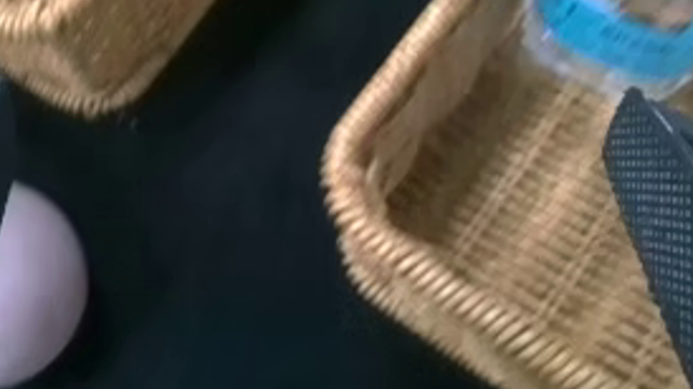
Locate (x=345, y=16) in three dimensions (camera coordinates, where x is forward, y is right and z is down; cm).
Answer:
(31.1, -0.1, -6.8)

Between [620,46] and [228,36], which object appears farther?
[228,36]

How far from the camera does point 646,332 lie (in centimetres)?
26.3

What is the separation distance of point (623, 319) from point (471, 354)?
4.9 centimetres

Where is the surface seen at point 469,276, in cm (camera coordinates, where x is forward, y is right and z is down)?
(27.2, 3.8, 2.6)

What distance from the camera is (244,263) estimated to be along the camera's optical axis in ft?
0.93

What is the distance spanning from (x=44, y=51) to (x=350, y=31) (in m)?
0.11

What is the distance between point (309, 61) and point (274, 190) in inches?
2.05

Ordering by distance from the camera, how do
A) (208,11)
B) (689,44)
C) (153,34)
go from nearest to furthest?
(689,44), (153,34), (208,11)

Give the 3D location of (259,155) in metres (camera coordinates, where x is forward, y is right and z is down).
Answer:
(0.295, -0.032, -0.014)

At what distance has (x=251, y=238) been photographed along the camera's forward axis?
28.6 centimetres

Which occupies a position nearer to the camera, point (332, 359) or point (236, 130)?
point (332, 359)

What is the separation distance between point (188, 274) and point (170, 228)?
18 millimetres

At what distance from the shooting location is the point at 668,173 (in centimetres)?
11.6

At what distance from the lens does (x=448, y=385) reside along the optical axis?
0.873 feet

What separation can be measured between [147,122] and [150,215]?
0.04m

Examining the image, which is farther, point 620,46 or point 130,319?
point 130,319

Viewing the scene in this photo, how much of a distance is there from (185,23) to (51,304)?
0.394 ft

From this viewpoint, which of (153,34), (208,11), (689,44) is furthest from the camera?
(208,11)

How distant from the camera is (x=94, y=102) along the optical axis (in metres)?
0.30

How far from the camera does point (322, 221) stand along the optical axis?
0.29 meters

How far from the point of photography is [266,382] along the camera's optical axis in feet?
0.89

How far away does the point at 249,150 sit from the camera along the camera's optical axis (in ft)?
0.97
